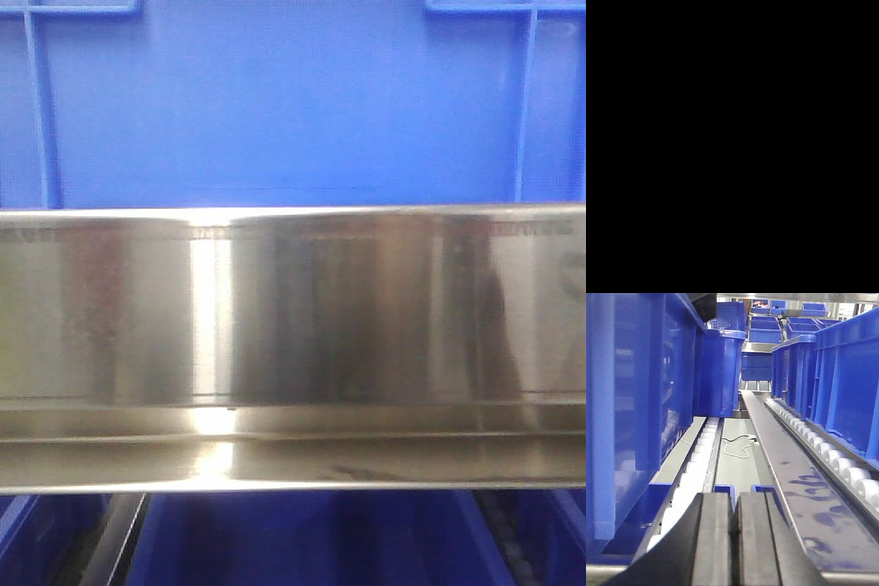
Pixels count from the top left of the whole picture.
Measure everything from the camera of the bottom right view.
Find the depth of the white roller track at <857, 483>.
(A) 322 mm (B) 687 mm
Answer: (A) 322 mm
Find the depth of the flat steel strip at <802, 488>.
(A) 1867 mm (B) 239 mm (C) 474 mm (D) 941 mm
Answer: (B) 239 mm
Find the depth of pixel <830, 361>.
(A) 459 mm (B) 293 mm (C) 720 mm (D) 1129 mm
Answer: (A) 459 mm
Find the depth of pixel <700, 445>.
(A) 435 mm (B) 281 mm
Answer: (A) 435 mm
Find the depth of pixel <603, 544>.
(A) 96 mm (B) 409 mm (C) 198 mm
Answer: (C) 198 mm
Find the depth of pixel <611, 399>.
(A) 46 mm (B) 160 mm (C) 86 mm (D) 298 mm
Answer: (B) 160 mm
